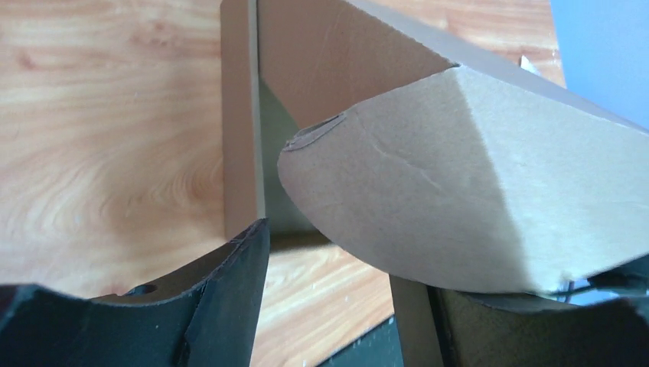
[request] depth from camera for the box seen at (428, 191)
Use m. Roughly is fine. Answer in a sentence.
[reply] The camera sees the box seen at (428, 191) at a depth of 0.08 m.
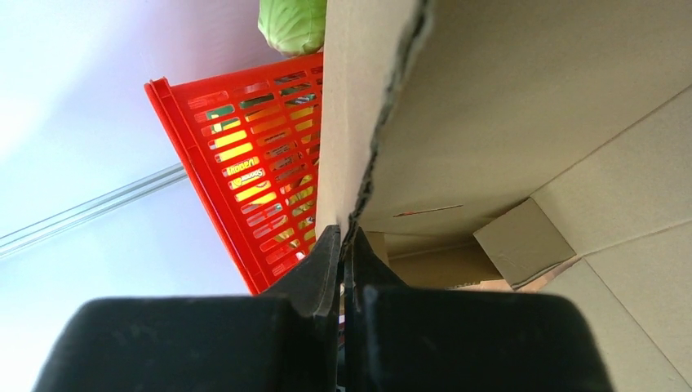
[request] depth from camera for the point at (655, 282)
Use m. Roughly is fine. Answer in a sentence.
[reply] The camera sees the point at (655, 282) at a depth of 0.22 m.
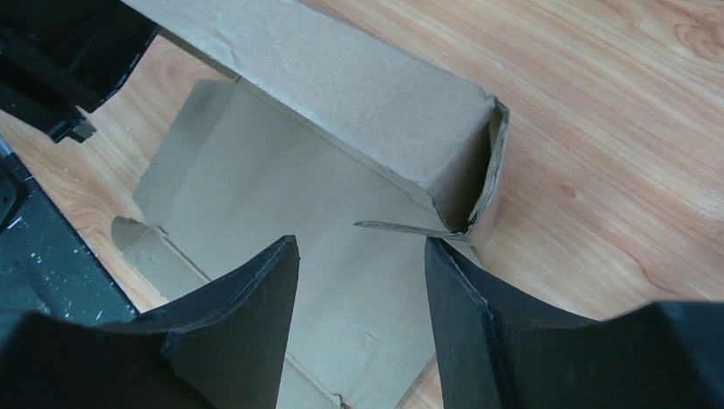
[request] depth from camera for the flat base panel seen at (281, 213)
Use m. Roughly is fine. Answer in a sentence.
[reply] The camera sees the flat base panel seen at (281, 213) at a depth of 0.26 m.
